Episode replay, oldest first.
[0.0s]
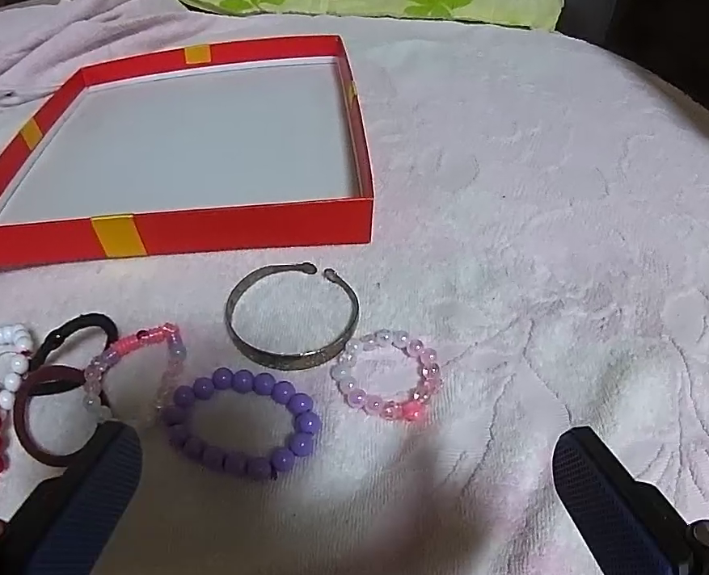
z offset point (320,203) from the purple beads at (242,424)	51 millimeters.
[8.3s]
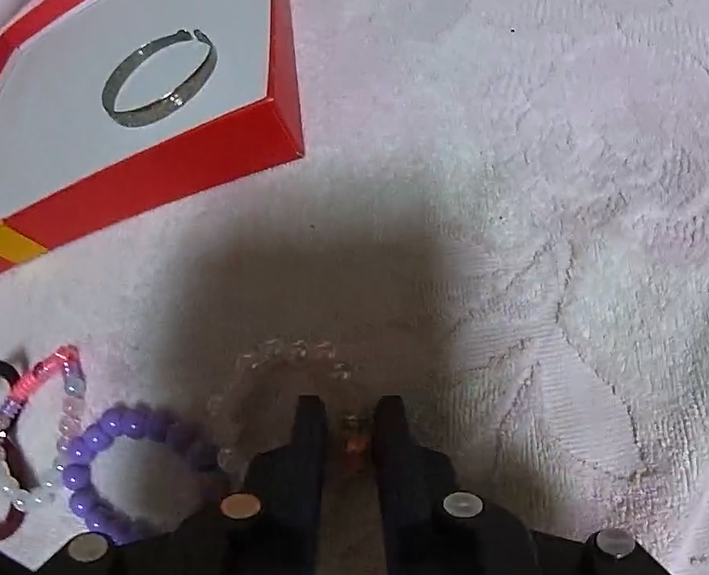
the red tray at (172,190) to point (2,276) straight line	114 millimeters.
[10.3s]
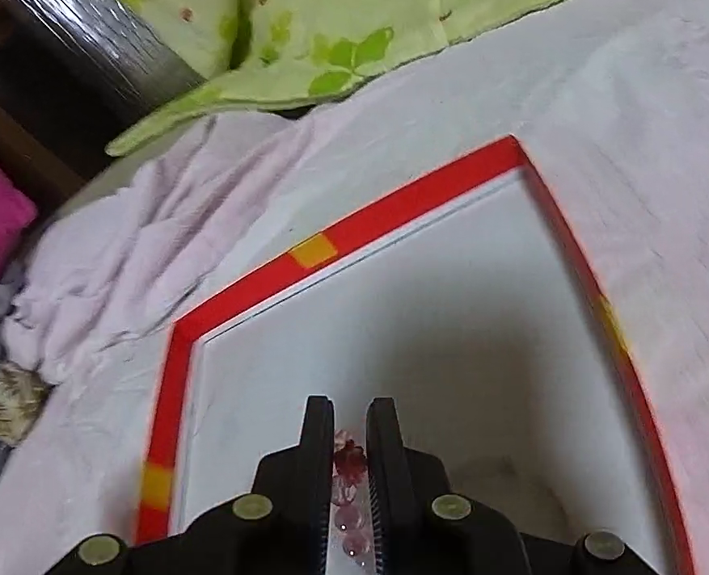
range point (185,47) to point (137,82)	245 millimeters.
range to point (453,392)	216 millimeters.
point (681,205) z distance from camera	200 millimeters.
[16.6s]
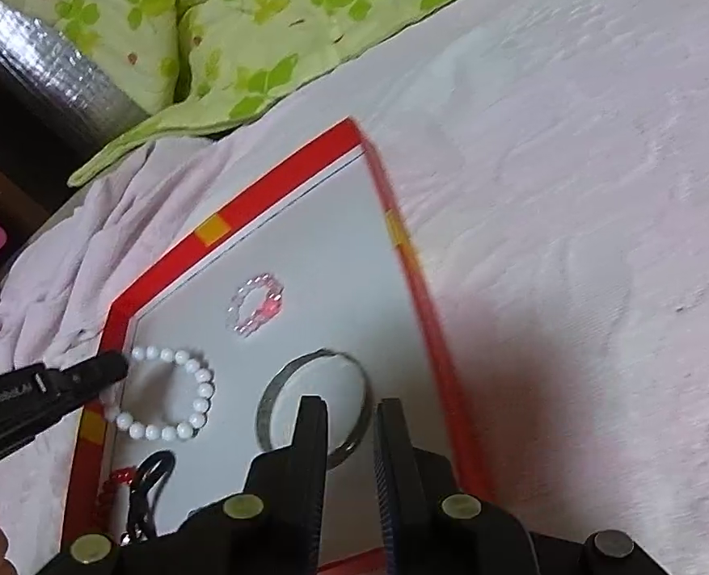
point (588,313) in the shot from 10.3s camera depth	197 millimeters.
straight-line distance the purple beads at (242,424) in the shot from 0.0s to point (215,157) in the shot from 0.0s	198 millimeters.
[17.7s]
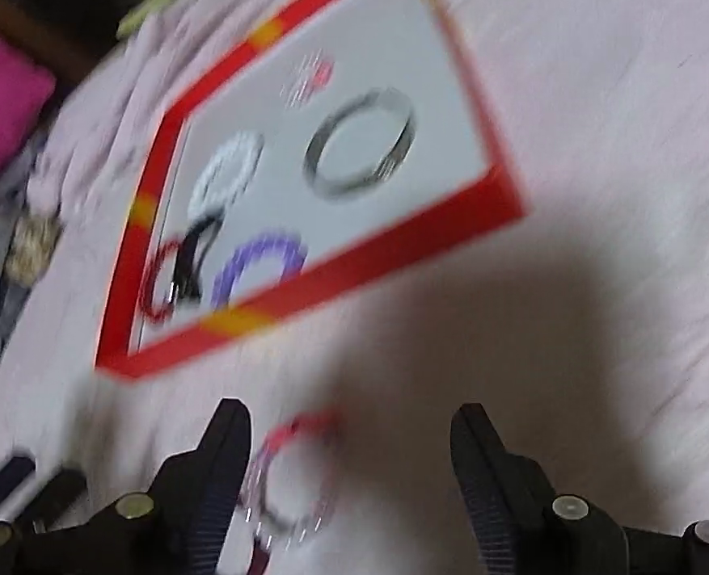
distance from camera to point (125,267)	332 millimeters.
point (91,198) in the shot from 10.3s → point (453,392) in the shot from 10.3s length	592 millimeters.
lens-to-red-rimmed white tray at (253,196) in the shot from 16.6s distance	353 millimeters.
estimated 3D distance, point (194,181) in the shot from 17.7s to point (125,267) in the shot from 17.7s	85 millimeters.
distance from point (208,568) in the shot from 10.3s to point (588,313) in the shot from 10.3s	184 millimeters.
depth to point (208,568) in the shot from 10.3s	63 millimeters.
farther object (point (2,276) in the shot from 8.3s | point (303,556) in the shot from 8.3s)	Point (2,276) in the shot from 8.3s.
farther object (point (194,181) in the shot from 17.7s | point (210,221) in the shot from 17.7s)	Point (194,181) in the shot from 17.7s.
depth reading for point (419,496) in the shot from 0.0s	176 millimeters.
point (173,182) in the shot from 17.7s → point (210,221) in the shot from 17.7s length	115 millimeters.
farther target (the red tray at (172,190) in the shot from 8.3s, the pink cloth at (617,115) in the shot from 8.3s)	The red tray.
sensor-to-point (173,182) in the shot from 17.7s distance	391 millimeters.
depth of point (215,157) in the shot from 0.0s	321 millimeters.
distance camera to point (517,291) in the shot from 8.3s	133 millimeters.
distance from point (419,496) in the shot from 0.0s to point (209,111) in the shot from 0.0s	324 millimeters.
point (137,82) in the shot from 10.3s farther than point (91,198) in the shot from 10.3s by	217 millimeters.
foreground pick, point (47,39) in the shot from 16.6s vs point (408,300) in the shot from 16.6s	Point (408,300) in the shot from 16.6s.
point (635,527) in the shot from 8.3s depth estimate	97 millimeters.
